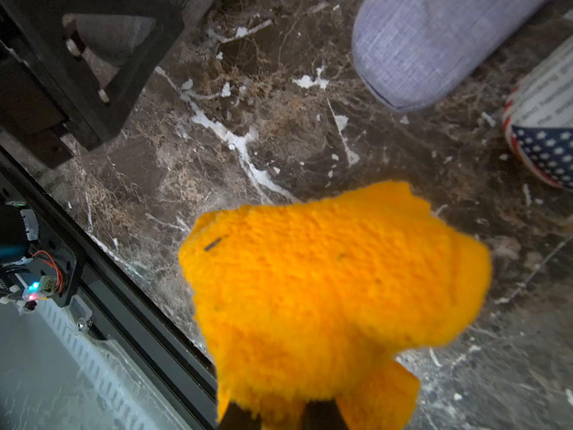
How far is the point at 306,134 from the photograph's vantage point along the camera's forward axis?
16.3 centimetres

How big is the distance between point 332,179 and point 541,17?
122 millimetres

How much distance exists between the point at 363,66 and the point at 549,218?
4.58 inches

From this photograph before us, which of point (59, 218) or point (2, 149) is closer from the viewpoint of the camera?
point (59, 218)

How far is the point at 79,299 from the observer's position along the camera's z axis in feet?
0.873

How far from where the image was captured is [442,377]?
0.144 metres

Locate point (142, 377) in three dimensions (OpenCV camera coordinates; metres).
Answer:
(-0.142, 0.149, 0.234)

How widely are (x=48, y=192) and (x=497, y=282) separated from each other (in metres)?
0.429

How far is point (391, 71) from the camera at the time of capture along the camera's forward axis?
11.6 cm

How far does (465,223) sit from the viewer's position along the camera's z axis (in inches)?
5.29

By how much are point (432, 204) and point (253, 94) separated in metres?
0.137

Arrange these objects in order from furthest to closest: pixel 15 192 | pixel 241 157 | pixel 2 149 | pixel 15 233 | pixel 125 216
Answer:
1. pixel 2 149
2. pixel 15 192
3. pixel 15 233
4. pixel 125 216
5. pixel 241 157

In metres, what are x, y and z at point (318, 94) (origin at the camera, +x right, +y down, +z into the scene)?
(0.021, -0.074, 0.159)

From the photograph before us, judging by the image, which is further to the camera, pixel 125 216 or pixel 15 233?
pixel 15 233

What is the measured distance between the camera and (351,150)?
15.3 cm

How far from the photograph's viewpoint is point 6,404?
1.134 feet

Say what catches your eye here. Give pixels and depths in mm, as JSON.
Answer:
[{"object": "orange cloth", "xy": [330, 279], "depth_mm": 62}]

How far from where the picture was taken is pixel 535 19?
11.8 centimetres
